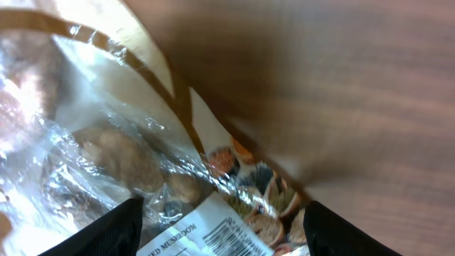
**Depth reading at the white label at (215,224)?
a) 5.3 cm
b) 10.1 cm**
b

**What is the lateral distance, with direction, from the gripper tips to the white label at (215,224)? (Unit: centimetres)**
0.4 cm to the left

**Up-down offset from the TCP line to the white label at (215,224), per the wrist camera? (Unit: centimetres)**
1.0 cm down

